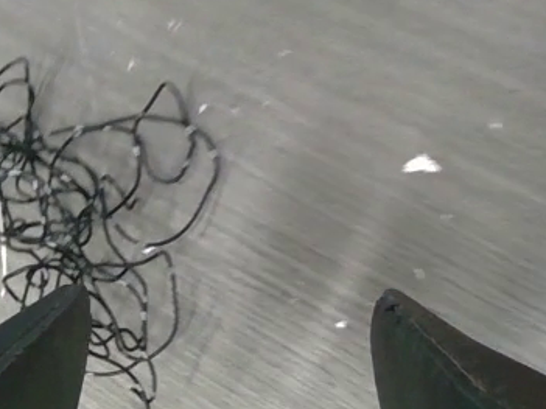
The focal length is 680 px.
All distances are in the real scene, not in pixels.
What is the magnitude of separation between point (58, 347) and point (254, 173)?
136 mm

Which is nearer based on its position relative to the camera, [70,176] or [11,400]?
[11,400]

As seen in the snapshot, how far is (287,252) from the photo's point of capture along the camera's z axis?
9.77 inches

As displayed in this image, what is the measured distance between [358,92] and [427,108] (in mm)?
24

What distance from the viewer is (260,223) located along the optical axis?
25.0cm

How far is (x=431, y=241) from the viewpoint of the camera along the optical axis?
0.235 meters

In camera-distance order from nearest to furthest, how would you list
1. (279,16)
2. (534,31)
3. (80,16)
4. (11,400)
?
(11,400)
(534,31)
(279,16)
(80,16)

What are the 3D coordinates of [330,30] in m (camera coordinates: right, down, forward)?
(0.020, -0.062, 0.241)

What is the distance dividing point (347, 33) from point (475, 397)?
175 millimetres

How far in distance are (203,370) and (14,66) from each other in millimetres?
147

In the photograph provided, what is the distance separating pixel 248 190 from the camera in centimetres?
25.1

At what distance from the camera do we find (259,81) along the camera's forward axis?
9.79 inches

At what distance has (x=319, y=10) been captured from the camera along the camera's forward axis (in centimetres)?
24.2

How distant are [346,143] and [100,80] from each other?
10.1 cm

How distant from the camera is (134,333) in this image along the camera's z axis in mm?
265

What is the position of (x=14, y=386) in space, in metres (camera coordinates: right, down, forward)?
(-0.039, 0.028, 0.100)

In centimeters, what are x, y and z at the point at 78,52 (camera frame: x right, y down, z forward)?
(-7.8, -6.1, 26.7)

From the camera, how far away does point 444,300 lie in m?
0.235

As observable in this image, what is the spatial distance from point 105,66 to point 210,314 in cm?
10.6

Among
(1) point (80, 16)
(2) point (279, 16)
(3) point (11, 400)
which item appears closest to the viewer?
(3) point (11, 400)

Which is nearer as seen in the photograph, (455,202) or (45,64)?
(455,202)

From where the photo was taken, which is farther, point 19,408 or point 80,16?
point 80,16

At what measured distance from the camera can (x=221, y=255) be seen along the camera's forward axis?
0.835 feet
